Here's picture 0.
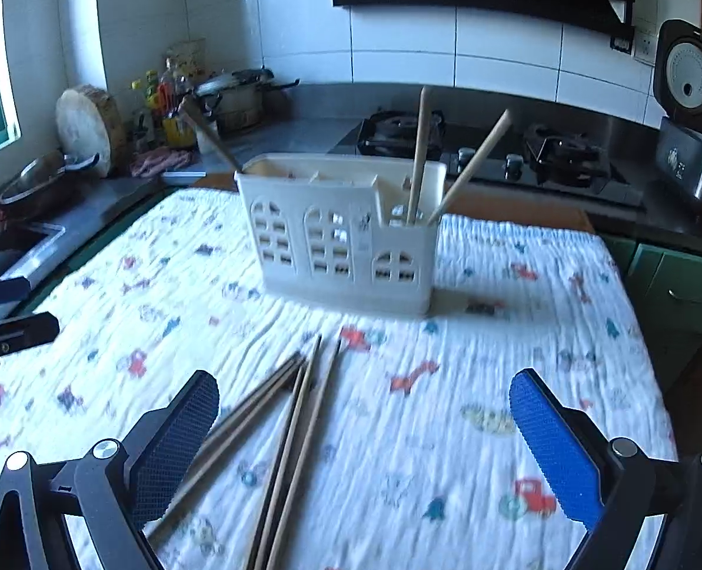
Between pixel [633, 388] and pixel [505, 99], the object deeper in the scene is pixel [505, 99].
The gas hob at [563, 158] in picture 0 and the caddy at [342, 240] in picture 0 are 70.1 cm apart.
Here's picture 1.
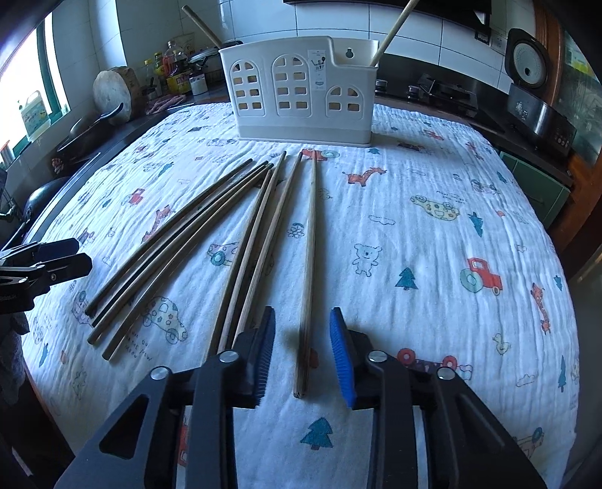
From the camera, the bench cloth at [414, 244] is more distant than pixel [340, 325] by 6.1 cm.
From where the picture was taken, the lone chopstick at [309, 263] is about 15.4 cm away.
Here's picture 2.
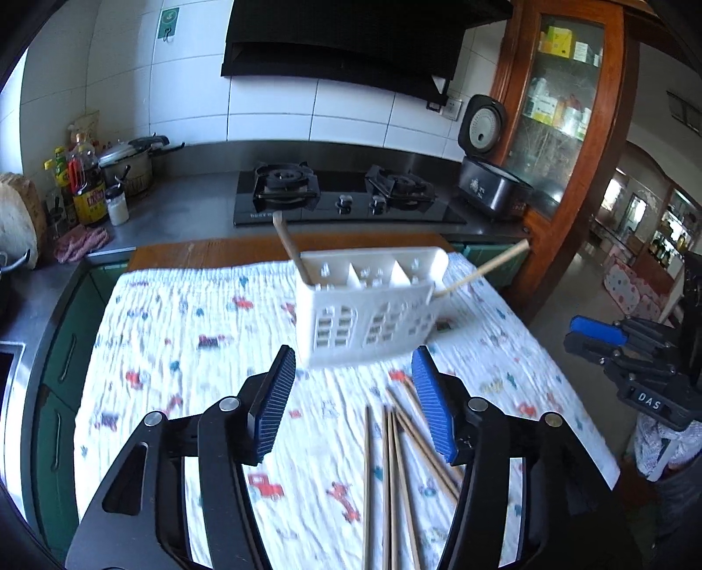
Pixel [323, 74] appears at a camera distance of 74.0 cm.
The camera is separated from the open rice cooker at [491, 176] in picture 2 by 87.3 cm.
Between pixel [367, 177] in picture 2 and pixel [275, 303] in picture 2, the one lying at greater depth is pixel [367, 177] in picture 2.
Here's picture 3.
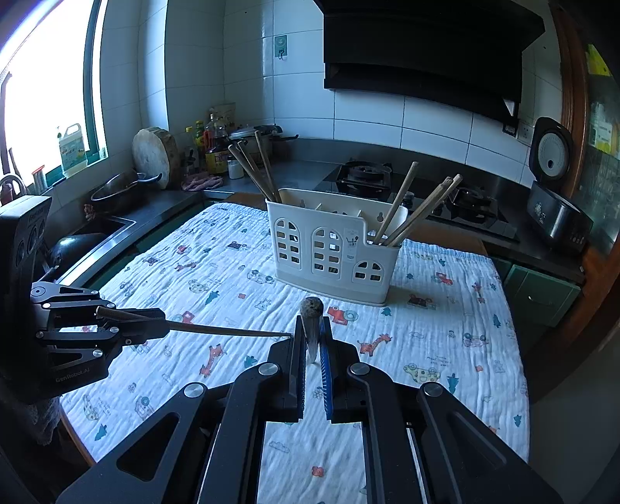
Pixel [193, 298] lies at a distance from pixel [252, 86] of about 119.4 cm.
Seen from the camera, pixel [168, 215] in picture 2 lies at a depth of 59.9 cm.
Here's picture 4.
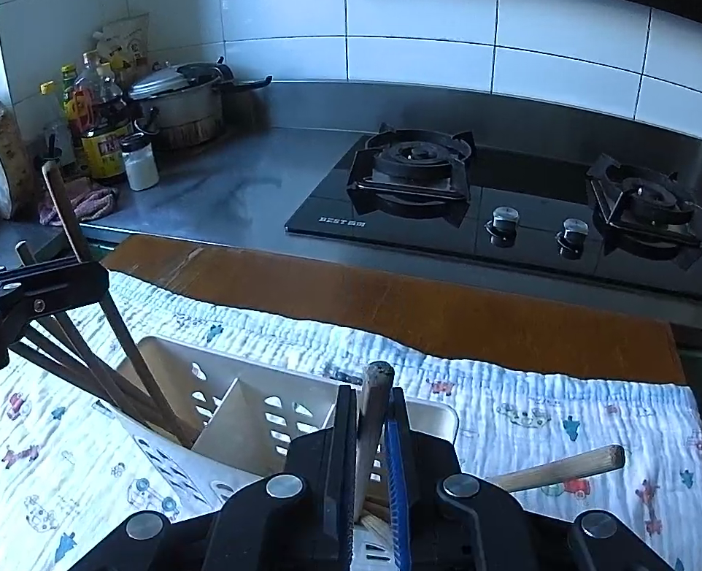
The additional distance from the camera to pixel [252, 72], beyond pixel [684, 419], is 67.5 cm.
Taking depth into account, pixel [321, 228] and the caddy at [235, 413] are 43.0 cm apart.
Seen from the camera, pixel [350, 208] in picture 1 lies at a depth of 18.7 cm.
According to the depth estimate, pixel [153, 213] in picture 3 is 69.9 cm from the camera.
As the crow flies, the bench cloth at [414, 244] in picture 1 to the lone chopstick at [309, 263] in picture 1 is 8.2 cm.
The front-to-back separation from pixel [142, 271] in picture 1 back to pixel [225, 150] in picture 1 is 11.5 cm.
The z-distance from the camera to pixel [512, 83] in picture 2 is 85.8 cm.
